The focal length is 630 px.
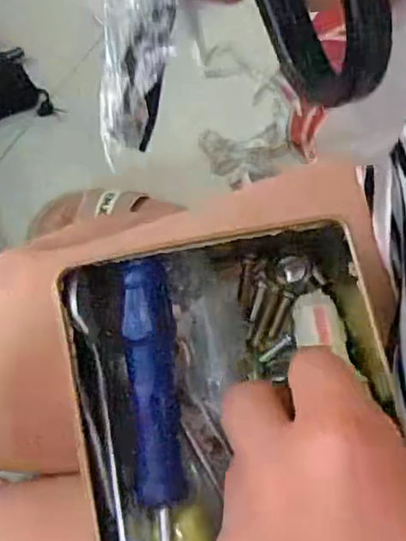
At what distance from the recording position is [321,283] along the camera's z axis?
29.4 centimetres

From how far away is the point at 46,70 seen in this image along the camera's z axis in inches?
30.92

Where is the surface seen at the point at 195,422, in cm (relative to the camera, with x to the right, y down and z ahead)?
(-0.3, 5.9, 24.4)

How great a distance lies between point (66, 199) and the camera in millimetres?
756

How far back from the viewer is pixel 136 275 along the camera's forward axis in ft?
0.782

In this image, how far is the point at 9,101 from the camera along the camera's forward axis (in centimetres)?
77.7

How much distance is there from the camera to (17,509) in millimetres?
313

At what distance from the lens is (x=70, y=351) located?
22.8 centimetres

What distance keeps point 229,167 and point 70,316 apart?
1.879 ft

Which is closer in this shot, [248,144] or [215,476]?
[215,476]

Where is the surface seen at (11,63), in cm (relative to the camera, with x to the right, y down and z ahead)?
(-23.9, -25.9, 77.5)

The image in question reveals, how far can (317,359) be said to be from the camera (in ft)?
0.706

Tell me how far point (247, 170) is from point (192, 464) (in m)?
0.580

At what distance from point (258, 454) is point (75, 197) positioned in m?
0.617

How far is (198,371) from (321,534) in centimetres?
9.7

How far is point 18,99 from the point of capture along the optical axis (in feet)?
2.560

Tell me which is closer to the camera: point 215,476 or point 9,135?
point 215,476

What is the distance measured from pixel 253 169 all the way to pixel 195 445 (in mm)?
575

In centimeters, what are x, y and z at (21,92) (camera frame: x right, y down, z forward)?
(-22.7, -22.3, 77.9)

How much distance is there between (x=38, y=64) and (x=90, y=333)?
0.637m
